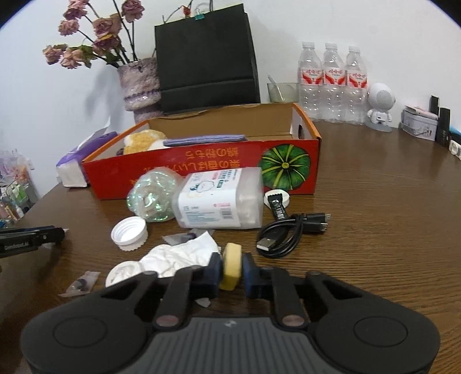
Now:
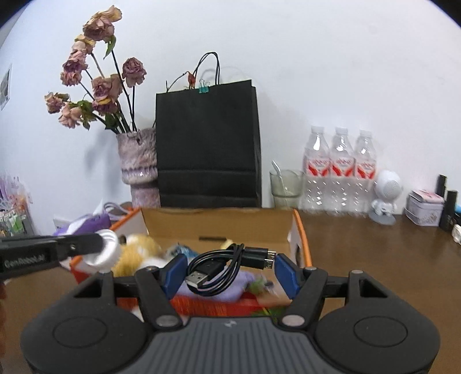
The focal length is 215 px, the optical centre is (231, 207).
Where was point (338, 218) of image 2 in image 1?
[335, 125]
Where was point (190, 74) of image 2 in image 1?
[185, 7]
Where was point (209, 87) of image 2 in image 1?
[204, 14]
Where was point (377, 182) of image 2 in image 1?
[369, 93]
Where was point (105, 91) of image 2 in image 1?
[107, 27]
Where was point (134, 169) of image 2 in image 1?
[137, 95]
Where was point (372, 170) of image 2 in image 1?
[364, 80]
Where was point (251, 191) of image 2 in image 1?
[251, 96]
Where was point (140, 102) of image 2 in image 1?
[137, 41]
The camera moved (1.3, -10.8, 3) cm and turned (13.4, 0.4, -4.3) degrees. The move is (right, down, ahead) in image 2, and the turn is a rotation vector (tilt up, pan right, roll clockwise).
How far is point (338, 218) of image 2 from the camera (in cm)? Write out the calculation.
Match in image 1: (335, 125)
Lens distortion: too large to triangulate
Estimated depth: about 49.9 cm
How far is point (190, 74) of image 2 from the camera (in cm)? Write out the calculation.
Match in image 1: (185, 7)
Lens distortion: too large to triangulate
Estimated depth: about 46.2 cm
